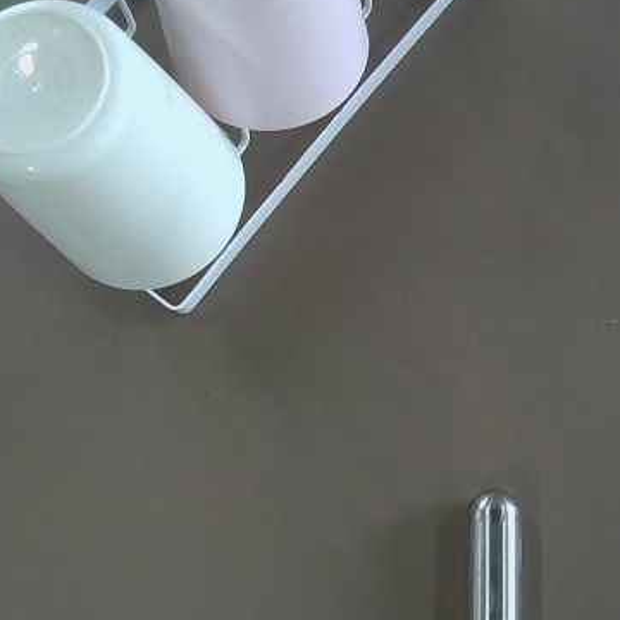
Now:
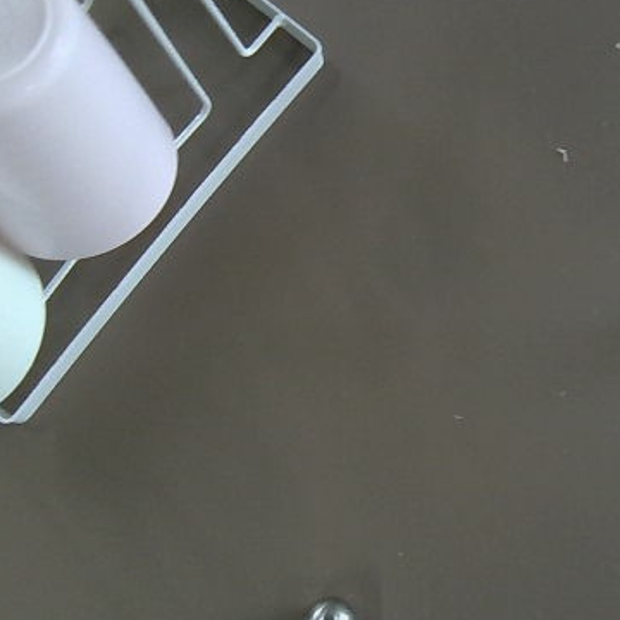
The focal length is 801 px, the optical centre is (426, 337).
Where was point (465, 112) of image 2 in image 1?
[619, 23]
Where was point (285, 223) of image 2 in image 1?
[439, 127]
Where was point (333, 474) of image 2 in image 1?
[486, 375]
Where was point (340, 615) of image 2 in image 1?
[506, 505]
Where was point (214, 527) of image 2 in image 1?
[369, 424]
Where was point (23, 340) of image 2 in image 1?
[226, 205]
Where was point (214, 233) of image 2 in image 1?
[369, 136]
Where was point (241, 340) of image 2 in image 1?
[396, 241]
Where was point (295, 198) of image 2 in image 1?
[450, 104]
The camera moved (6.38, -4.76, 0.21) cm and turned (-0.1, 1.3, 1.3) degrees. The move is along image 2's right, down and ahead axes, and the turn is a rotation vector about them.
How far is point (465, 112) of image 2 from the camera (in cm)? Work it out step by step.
In image 1: (619, 23)
Lens distortion: small
Corrected for the turn = (619, 23) rotated by (0.1, -1.3, -1.3) degrees = (593, 19)
Disparity in x = 593 − 465 = 128 px
Pixels from centre = 593 − 426 = 167 px
Depth = (focal length × move right − pixels from centre × move ahead) ÷ disparity = (801 × 6.38 − 167 × 0.21) ÷ 128 = (5110.38 − 35.07) ÷ 128 = 5075.31 ÷ 128 = 39.7 cm
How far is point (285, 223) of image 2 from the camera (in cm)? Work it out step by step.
In image 1: (439, 127)
Lens distortion: small
Corrected for the turn = (439, 127) rotated by (0.1, -1.3, -1.3) degrees = (416, 125)
Disparity in x = 416 − 285 = 131 px
Pixels from centre = 416 − 426 = -10 px
Depth = (focal length × move right − pixels from centre × move ahead) ÷ disparity = (801 × 6.38 − (-10) × 0.21) ÷ 131 = (5110.38 − (-2.1)) ÷ 131 = 5112.48 ÷ 131 = 39.0 cm
